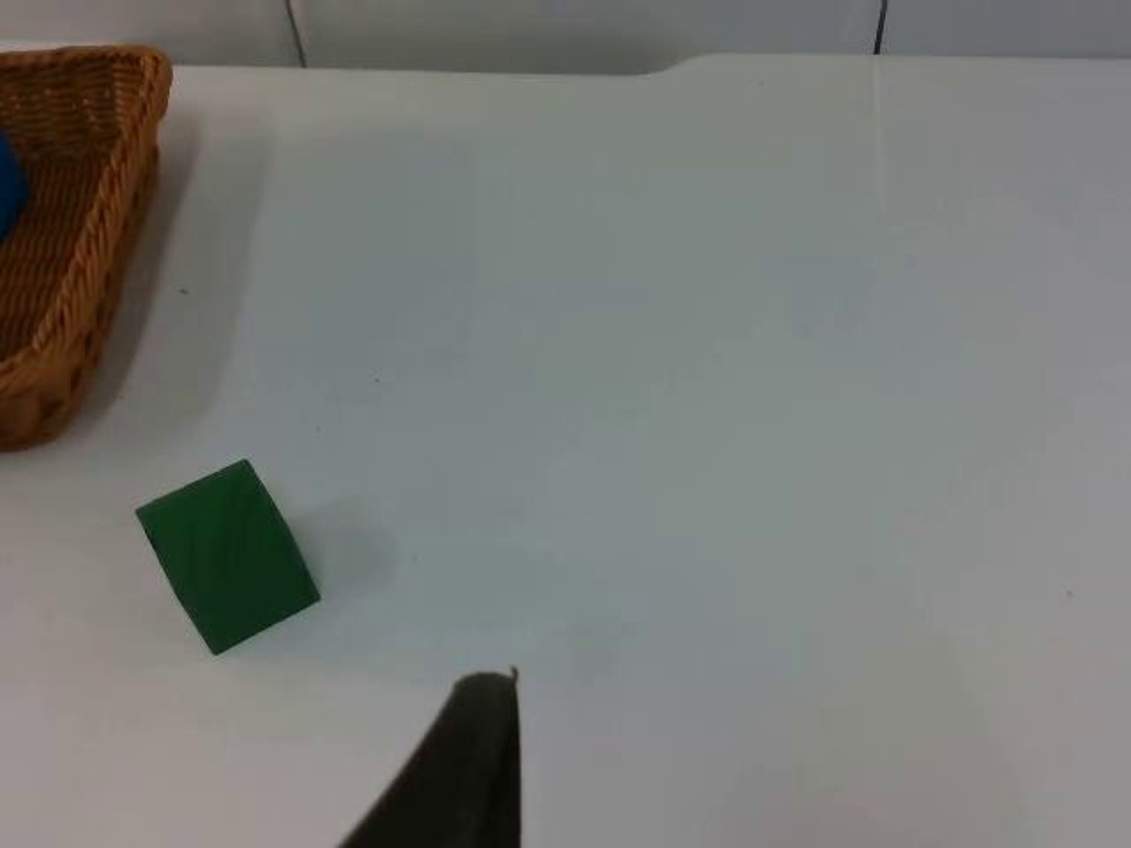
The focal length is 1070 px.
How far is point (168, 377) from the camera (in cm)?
56.0
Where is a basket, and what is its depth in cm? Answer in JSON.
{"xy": [80, 106], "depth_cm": 66.5}
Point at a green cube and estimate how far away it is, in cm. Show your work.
Location: (221, 539)
Edge pixels: (193, 483), (265, 628)
Apparent size = √((265 - 193)² + (628 - 483)²) = 162 px
True size ≈ 6.8 cm
Depth = focal length · true size / apparent size = 1070 · 6.8 / 162 = 44.9 cm
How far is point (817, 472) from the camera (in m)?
0.49
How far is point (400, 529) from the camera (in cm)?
48.8
